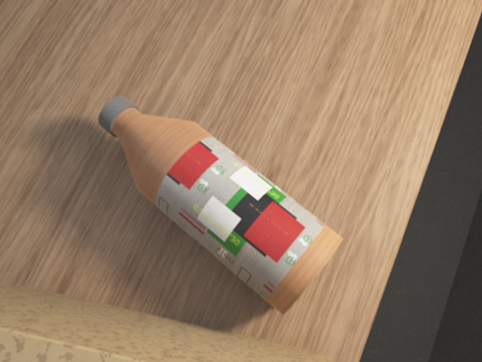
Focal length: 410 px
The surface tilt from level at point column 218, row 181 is 9 deg.
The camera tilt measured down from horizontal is 74 deg.
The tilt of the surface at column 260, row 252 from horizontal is 22 deg.
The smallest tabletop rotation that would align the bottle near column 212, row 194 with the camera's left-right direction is 40 deg.
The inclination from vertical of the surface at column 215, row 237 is 44 deg.
